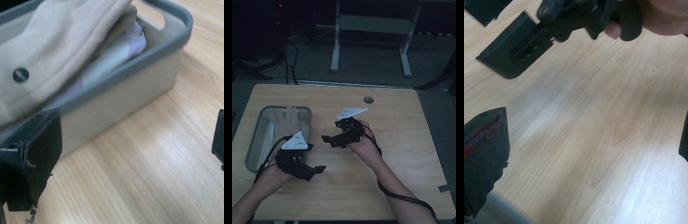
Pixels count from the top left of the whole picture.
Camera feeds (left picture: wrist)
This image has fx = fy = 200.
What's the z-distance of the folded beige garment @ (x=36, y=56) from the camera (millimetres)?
203 mm
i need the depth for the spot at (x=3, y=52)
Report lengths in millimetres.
204 mm
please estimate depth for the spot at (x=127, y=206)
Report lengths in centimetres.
19.3 cm
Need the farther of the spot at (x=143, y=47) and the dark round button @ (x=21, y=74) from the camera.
The spot at (x=143, y=47)
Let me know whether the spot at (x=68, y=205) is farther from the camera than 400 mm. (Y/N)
N
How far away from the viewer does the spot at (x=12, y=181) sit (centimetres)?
6.5 cm
